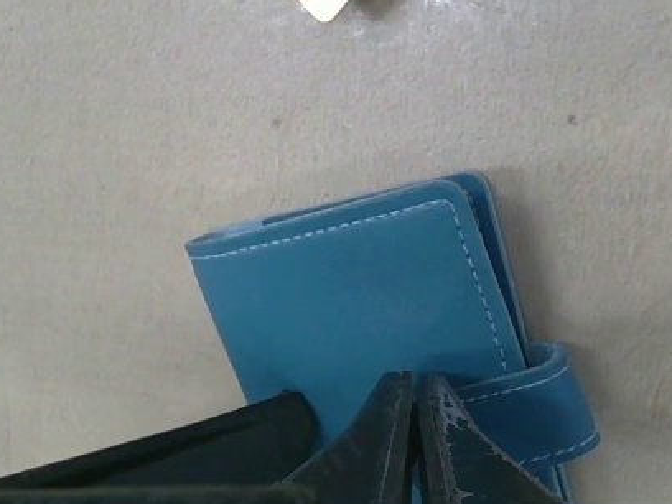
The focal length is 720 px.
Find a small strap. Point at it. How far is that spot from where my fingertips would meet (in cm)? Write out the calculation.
Where the fingertips would meet: at (417, 397), depth: about 14.8 cm
Small strap: at (527, 407), depth: about 14.5 cm
Ahead = object depth - fingertip depth = 14.5 - 14.8 = -0.3 cm
Right of the fingertips: about 2.2 cm
Down from the fingertips: about 0.2 cm
Straight-line distance = sqrt(ahead^2 + right^2 + down^2) = sqrt((-0.3)^2 + 2.2^2 + 0.2^2) = 2.2 cm
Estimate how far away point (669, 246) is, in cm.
14.1
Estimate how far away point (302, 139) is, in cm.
16.5
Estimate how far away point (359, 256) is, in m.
0.149
